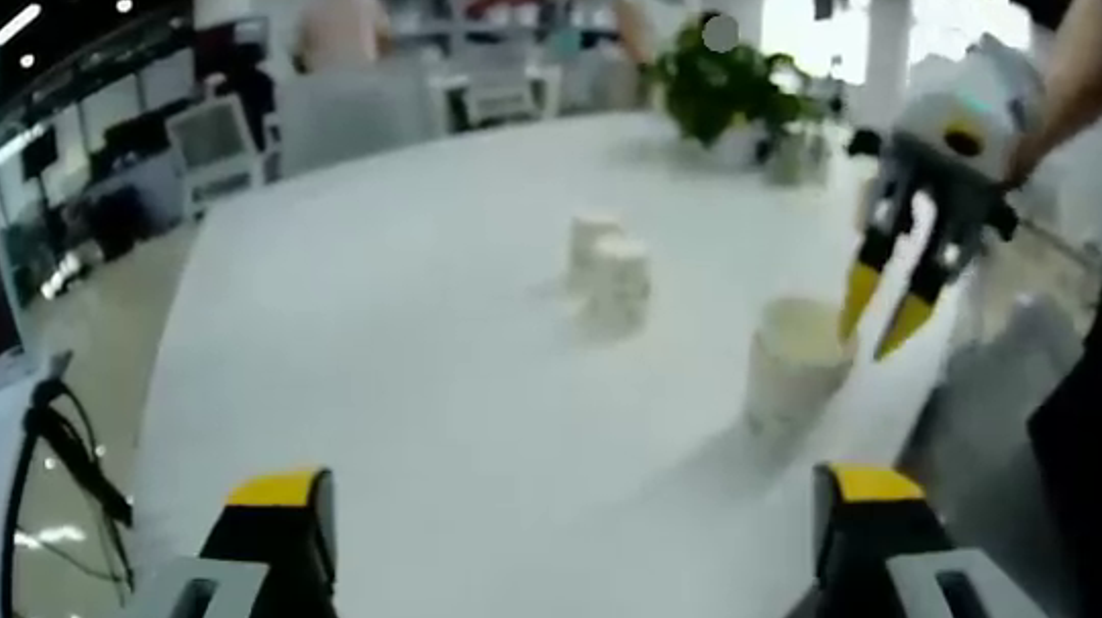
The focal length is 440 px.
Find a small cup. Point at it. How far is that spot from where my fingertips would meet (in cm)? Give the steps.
Where the fingertips would meet: at (552, 454), depth ≈ 12.4 cm
Small cup: at (621, 260), depth ≈ 37.1 cm
Ahead = object depth - fingertip depth = 37.1 - 12.4 = 24.7 cm
Right of the fingertips ≈ 5.4 cm
Down from the fingertips ≈ -7.3 cm
Total distance = sqrt(ahead^2 + right^2 + down^2) = sqrt(24.7^2 + 5.4^2 + (-7.3)^2) = 26.3 cm
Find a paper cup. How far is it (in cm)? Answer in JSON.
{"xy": [800, 362], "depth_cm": 22.5}
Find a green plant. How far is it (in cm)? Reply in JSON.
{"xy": [715, 90], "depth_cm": 72.9}
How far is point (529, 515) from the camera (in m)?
0.255
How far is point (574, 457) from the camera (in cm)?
29.5
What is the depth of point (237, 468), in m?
0.260
